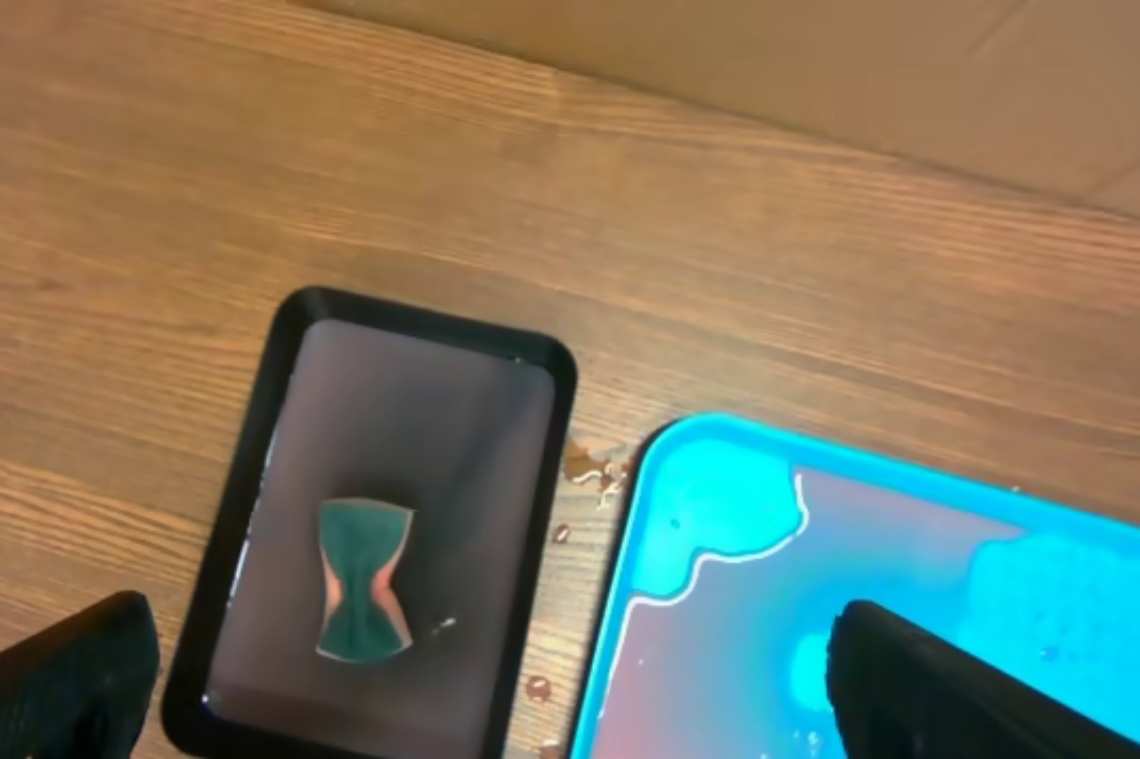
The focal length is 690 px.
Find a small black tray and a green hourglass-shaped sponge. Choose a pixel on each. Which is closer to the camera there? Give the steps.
Small black tray: at (446, 446), depth ≈ 44.1 cm
Green hourglass-shaped sponge: at (365, 576), depth ≈ 40.0 cm
Compare the depths: 40.0 < 44.1
Closer to the camera: green hourglass-shaped sponge
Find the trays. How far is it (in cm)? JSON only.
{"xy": [687, 512], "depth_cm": 43.5}
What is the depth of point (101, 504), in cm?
43.4
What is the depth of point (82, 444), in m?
0.44
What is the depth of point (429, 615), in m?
0.42
